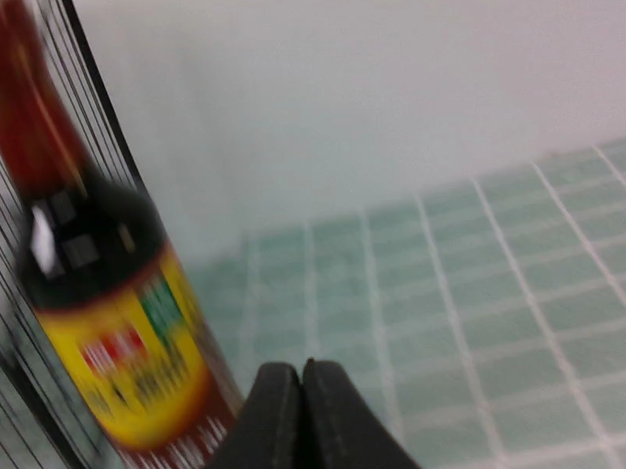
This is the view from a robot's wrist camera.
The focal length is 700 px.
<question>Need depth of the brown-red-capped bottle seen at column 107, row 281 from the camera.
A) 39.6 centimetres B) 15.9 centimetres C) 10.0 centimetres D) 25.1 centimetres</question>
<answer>D</answer>
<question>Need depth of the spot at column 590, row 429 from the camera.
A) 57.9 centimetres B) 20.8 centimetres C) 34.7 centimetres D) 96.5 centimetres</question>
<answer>C</answer>
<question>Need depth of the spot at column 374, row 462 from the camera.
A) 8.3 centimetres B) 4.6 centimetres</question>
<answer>A</answer>
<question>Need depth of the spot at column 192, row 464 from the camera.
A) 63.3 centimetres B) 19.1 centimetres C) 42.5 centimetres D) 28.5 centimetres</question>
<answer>D</answer>
